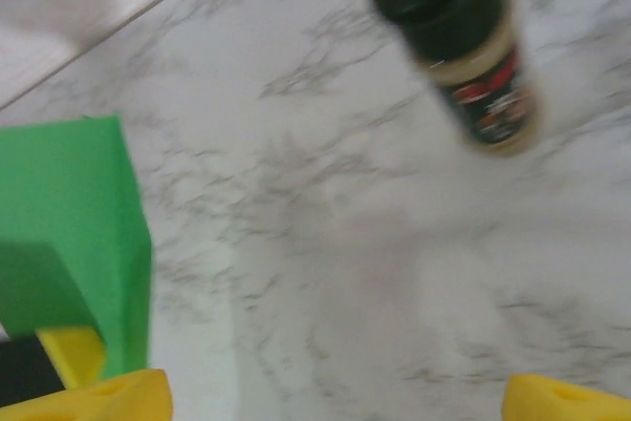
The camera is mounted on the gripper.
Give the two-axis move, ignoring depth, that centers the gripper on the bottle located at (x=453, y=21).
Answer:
3.4 cm to the right, 7.8 cm up
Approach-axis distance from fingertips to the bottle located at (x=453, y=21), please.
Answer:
6.9 cm
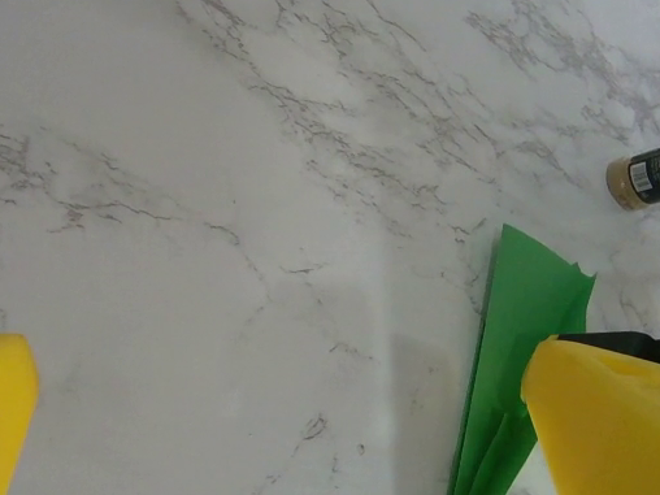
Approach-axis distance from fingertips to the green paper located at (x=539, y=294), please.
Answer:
17.2 cm
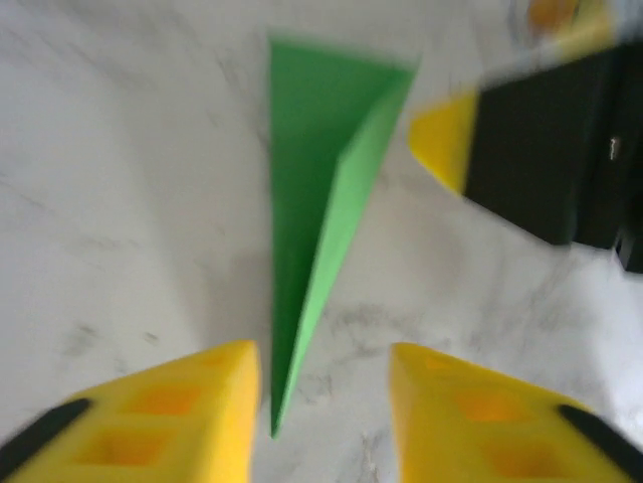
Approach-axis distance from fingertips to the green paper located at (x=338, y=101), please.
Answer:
15.3 cm
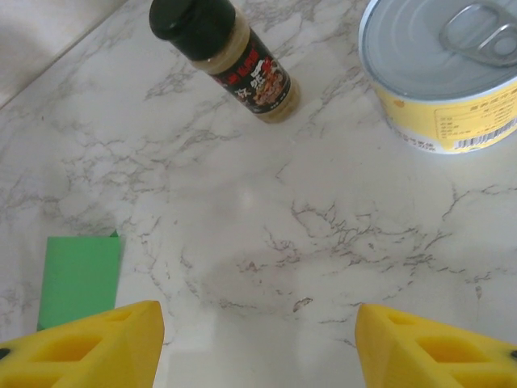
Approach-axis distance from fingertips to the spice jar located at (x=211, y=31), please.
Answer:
10.8 cm
